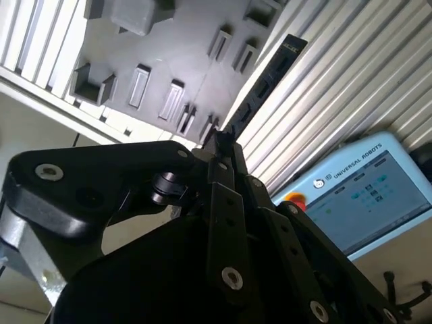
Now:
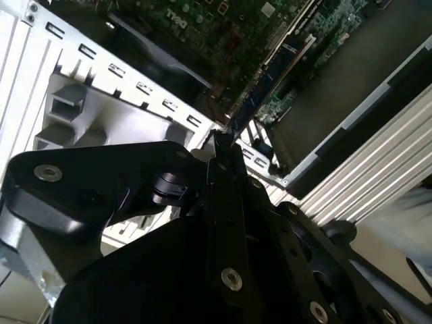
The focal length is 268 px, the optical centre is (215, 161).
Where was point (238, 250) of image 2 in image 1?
on the gripper
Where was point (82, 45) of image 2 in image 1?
out of view
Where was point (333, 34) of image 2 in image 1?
out of view
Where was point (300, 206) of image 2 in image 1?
[394, 119]
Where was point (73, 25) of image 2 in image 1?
out of view
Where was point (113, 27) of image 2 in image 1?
out of view
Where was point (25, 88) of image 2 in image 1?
out of view
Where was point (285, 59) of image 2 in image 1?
moved
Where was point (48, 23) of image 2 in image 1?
out of view
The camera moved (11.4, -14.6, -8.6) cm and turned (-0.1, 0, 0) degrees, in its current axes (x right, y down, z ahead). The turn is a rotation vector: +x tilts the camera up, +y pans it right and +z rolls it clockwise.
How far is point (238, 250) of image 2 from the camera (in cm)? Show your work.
Match in image 1: it moves with the camera, so can't triangulate
Depth ≈ 7.2 cm
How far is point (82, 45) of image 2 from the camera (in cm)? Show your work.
Match in image 1: out of view, so can't triangulate
Depth ≈ 18.0 cm
